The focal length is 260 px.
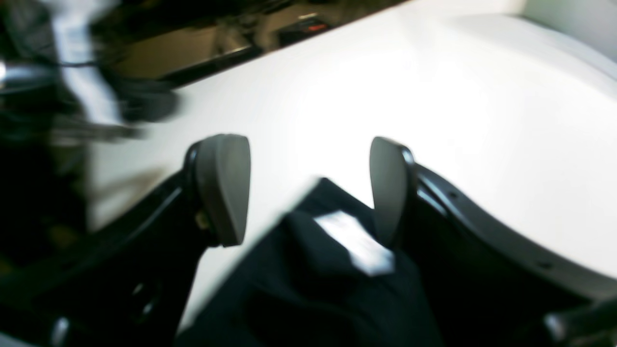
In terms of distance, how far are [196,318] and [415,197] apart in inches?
8.55

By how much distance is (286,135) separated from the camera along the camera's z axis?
34.6 centimetres

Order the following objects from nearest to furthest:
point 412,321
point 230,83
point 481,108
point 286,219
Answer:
point 412,321 → point 286,219 → point 481,108 → point 230,83

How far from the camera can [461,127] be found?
1.046 feet

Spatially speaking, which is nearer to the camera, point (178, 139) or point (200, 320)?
point (200, 320)

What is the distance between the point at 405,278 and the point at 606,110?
0.337 meters

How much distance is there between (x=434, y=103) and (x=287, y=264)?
0.280m

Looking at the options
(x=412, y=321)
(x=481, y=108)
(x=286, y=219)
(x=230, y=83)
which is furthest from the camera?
(x=230, y=83)

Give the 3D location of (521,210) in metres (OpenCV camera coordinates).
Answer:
(0.197, 0.034, 0.243)

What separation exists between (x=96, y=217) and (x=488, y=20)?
692 mm

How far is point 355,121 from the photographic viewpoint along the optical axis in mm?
347

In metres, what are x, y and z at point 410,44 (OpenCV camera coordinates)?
(0.176, -0.225, 0.458)

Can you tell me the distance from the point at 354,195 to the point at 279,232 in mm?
84

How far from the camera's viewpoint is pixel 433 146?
30.5 centimetres

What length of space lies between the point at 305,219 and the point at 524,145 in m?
0.257

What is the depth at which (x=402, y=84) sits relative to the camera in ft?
1.266

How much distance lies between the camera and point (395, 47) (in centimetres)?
45.7

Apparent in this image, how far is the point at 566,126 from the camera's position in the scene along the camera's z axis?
0.303 meters

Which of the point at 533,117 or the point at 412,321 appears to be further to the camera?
the point at 533,117

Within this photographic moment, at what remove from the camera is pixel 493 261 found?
5.6 centimetres

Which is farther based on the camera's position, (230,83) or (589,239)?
(230,83)

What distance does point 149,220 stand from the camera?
67 mm

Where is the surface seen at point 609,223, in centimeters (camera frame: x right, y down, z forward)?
(26.3, 4.3, 22.7)
